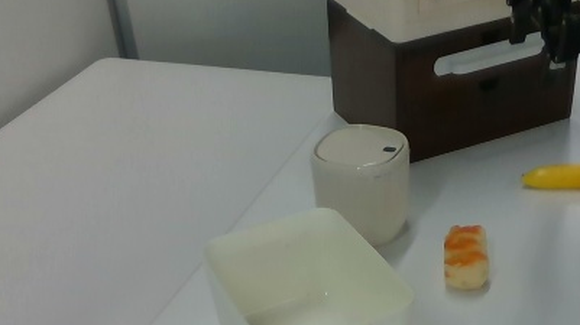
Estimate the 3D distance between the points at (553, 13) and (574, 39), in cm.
4.3
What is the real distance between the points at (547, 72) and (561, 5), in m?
0.09
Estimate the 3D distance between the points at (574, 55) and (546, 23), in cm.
5.4
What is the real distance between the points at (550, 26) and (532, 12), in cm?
3.9
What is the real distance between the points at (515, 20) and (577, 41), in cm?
12.5
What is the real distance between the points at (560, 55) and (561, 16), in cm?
4.7
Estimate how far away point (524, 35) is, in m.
1.21
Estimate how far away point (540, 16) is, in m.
1.11
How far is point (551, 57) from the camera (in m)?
1.12
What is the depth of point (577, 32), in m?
1.08
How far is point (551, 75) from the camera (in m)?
1.14
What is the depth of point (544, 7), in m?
1.10
